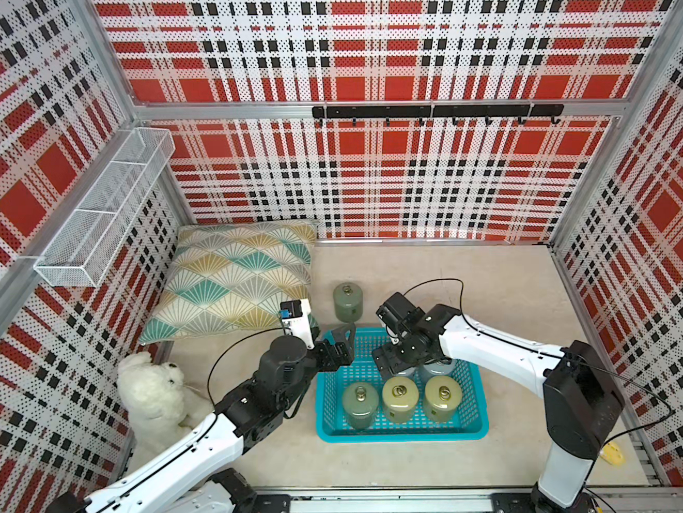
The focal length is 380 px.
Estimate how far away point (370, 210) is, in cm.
121.9
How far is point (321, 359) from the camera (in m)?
0.68
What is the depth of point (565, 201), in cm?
115.9
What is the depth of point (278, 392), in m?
0.57
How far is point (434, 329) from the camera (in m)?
0.62
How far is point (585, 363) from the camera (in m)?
0.48
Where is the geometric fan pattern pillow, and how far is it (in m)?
(226, 279), 0.934 m
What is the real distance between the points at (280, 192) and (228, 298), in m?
0.40
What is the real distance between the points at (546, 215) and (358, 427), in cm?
87.7
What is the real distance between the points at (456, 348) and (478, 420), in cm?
28.0
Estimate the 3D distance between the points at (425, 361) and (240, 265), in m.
0.52
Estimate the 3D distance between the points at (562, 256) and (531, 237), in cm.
12.2
